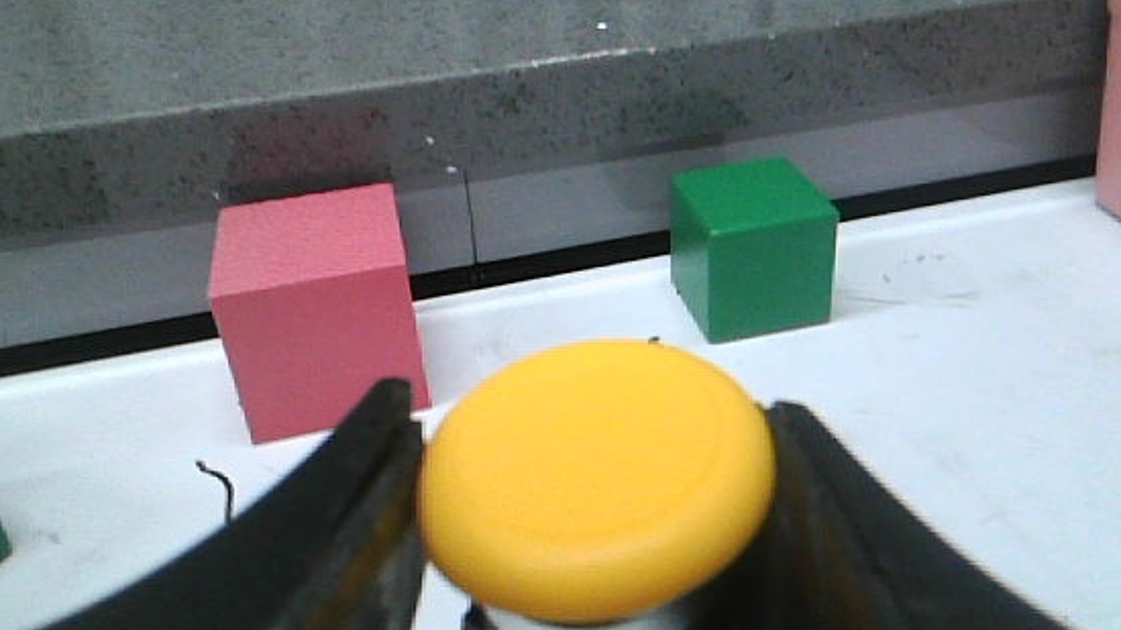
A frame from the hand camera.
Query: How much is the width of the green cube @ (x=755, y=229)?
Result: 6.0 centimetres
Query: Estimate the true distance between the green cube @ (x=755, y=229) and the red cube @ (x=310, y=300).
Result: 15.0 centimetres
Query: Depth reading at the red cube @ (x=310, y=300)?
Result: 30.9 centimetres
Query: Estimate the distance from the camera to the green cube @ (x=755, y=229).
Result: 34.8 centimetres
